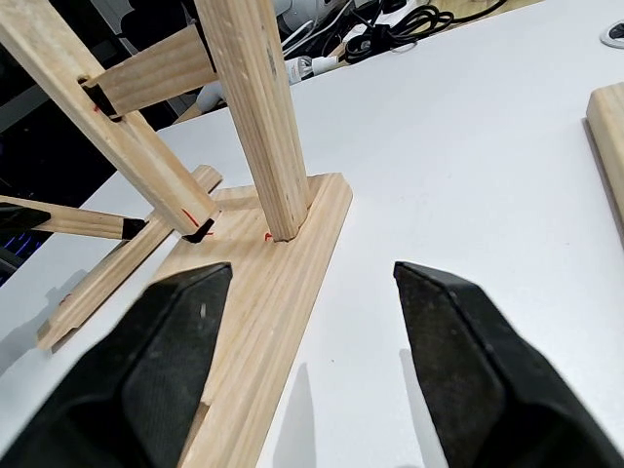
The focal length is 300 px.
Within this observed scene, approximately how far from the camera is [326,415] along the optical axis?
5.51 inches

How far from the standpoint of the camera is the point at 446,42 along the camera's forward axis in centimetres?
34.2

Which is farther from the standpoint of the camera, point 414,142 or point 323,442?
point 414,142

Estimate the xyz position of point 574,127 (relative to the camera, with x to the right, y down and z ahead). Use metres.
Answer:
(0.171, -0.081, 0.191)

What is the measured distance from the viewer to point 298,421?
14.4 cm

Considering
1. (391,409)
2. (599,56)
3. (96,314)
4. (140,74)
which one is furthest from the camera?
(96,314)

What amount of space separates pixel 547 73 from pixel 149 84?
0.955 feet

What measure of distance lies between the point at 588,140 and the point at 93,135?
0.312 m

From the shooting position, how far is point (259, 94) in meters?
0.136

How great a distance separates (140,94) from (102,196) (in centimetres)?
43.6

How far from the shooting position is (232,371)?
146 mm

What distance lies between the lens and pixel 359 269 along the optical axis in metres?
0.187

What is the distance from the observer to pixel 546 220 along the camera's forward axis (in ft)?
0.522

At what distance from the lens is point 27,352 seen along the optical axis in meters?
0.294

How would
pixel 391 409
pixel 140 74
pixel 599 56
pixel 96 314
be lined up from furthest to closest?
1. pixel 96 314
2. pixel 599 56
3. pixel 140 74
4. pixel 391 409

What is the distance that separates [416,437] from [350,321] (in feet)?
0.205

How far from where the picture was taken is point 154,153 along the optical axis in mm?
216

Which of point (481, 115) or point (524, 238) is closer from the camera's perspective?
point (524, 238)

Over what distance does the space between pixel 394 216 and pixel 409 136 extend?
0.094 meters

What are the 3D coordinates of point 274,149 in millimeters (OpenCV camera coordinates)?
(-19, -52, 153)

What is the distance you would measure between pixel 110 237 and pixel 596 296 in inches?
14.49

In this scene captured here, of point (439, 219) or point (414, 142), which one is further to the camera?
point (414, 142)

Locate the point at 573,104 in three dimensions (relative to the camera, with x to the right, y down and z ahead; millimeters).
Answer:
(181, -101, 203)
